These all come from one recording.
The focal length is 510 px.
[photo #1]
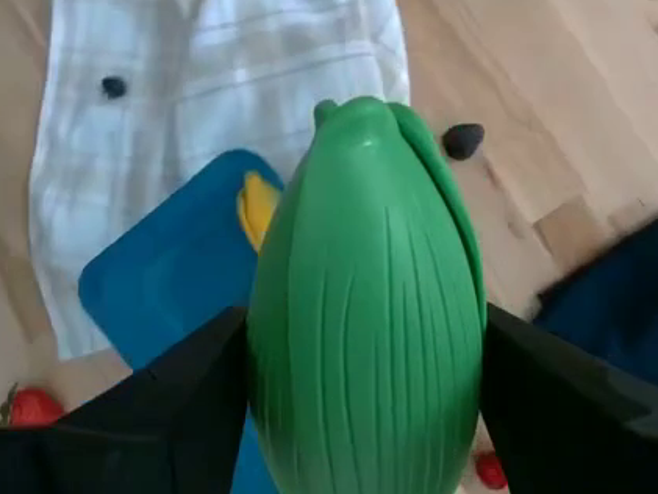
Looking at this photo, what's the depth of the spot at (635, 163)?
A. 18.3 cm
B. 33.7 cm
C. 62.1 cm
B.
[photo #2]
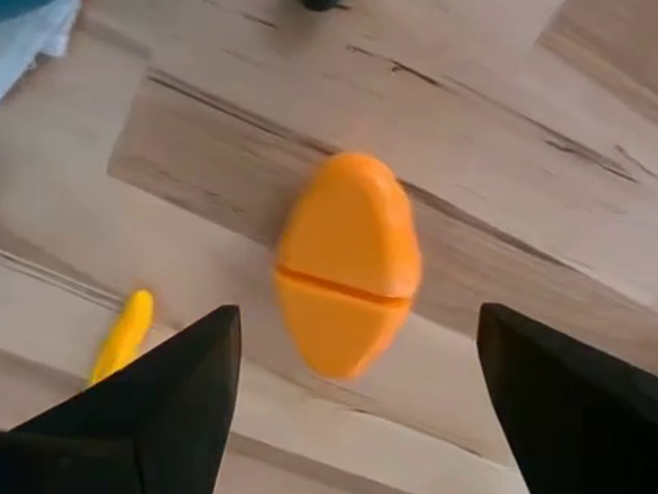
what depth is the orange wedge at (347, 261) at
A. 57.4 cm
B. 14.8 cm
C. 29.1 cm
B.
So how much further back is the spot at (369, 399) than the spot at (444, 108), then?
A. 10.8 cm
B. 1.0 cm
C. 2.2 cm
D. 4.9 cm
D.
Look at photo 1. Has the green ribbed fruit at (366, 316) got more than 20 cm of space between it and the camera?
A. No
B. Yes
A.
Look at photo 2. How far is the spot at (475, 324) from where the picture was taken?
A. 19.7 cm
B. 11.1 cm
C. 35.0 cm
A.
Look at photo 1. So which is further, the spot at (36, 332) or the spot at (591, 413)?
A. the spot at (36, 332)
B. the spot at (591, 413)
A.
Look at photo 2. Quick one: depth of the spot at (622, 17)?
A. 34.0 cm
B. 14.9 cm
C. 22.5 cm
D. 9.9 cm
B.
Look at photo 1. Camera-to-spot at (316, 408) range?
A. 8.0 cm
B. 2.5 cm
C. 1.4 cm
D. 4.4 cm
A.
